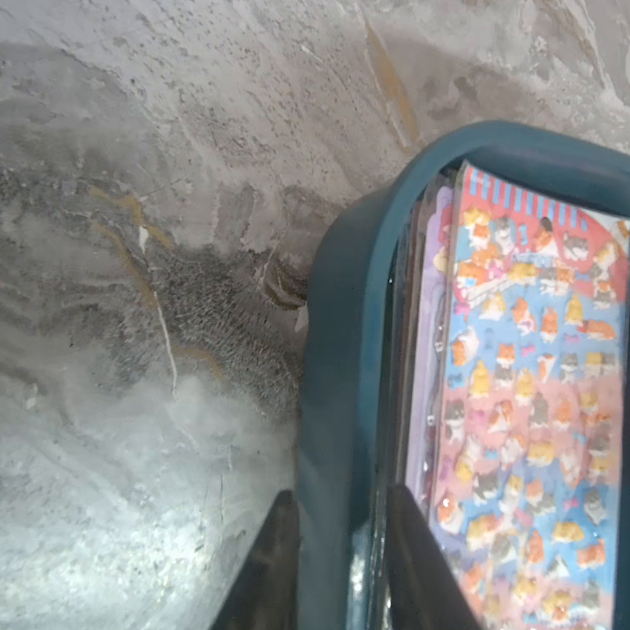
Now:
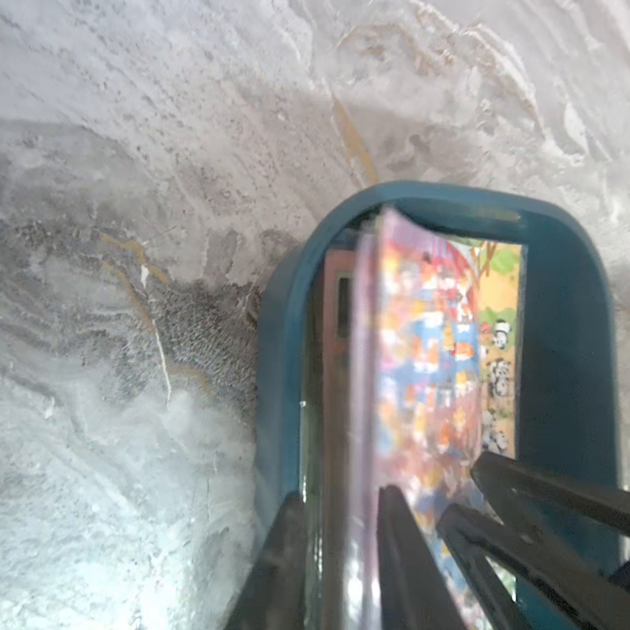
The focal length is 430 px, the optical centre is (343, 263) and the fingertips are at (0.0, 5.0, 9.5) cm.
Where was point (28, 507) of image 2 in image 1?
[9, 512]
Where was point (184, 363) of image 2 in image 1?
[193, 344]
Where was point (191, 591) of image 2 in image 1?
[204, 601]
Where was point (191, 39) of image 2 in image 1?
out of view
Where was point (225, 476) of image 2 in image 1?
[241, 473]
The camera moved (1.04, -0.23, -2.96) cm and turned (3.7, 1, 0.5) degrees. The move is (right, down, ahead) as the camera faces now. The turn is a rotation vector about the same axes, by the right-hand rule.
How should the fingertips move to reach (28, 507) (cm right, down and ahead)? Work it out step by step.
In image 1: (9, 512)
Lens distortion: small
Corrected for the turn = (9, 512) rotated by (-3.7, -1, -0.5) degrees = (-15, 558)
Parallax in y = 558 - 507 = 51 px
Pixels from centre = 558 - 263 = 295 px
Depth = (focal length × move down - pixels from centre × move ahead) / parallax = (430 × (-0.23) - 295 × (-2.96)) / 51 = (-98.9 - (-873.2)) / 51 = 774.3 / 51 = 15.2 cm
Right of the camera ≈ -11.1 cm
Down from the camera ≈ 8.1 cm
From the fingertips = (right, down, depth) - fingertips = (-11.1, 8.1, 15.2) - (0.0, 5.0, 9.5) = (-11.1, 3.1, 5.7) cm
Is that point where the fingertips would close? no
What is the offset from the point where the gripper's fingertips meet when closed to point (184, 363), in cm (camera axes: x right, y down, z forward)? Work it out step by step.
In image 1: (193, 344)
Lens distortion: small, but non-square pixels can throw off triangulation
Depth ≈ 17.0 cm
Right of the camera ≈ -6.2 cm
Down from the camera ≈ 3.7 cm
From the fingertips = (right, down, depth) - fingertips = (-6.2, 3.7, 17.0) - (0.0, 5.0, 9.5) = (-6.2, -1.3, 7.5) cm
Is that point where the fingertips would close? no
